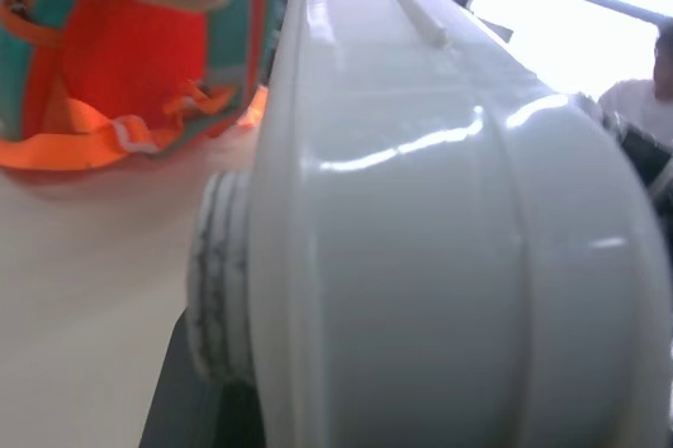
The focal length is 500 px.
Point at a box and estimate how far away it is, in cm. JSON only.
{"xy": [431, 252], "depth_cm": 5.1}
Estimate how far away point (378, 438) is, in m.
0.051
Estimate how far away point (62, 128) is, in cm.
35.0
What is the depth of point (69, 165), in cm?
34.8
